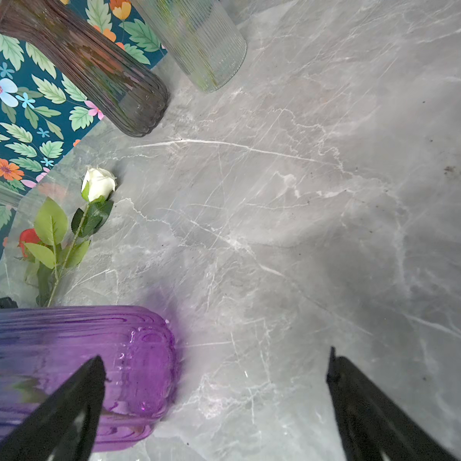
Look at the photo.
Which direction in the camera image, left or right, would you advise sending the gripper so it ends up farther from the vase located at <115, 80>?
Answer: Right
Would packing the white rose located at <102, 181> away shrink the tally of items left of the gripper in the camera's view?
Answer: Yes
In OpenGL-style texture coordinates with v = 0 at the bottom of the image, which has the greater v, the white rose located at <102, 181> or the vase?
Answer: The vase
